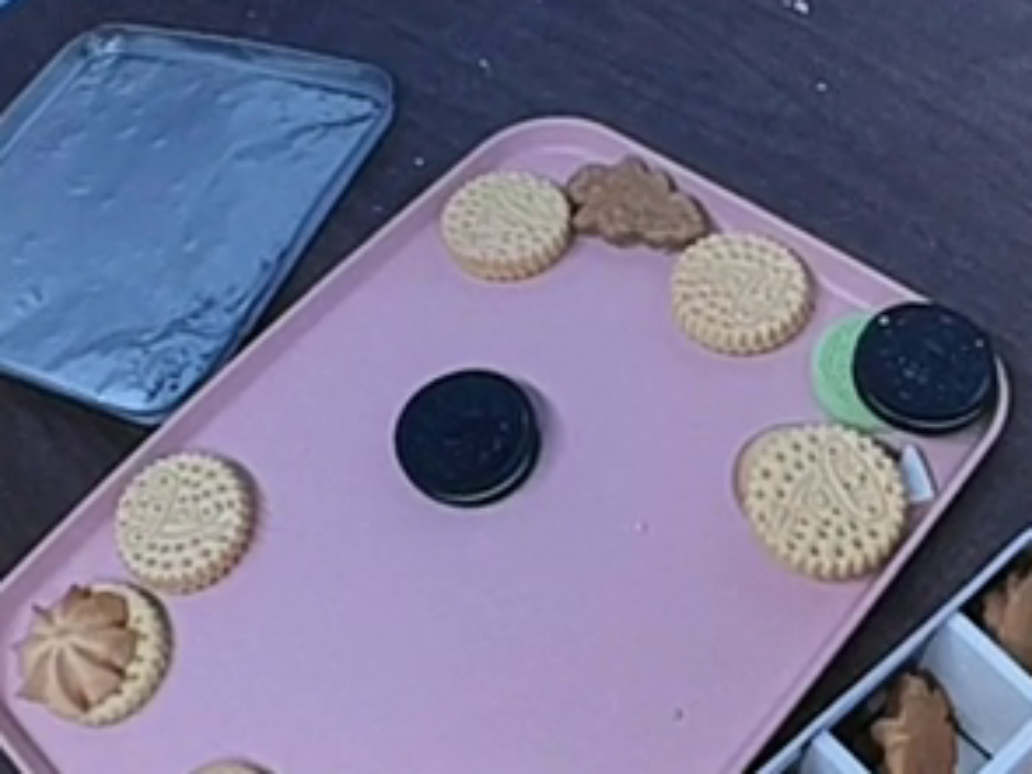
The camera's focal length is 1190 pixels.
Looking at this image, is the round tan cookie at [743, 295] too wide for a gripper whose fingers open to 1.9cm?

yes

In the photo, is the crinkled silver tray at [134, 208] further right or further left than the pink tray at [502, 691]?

left

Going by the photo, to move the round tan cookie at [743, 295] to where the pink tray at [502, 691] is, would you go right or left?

left

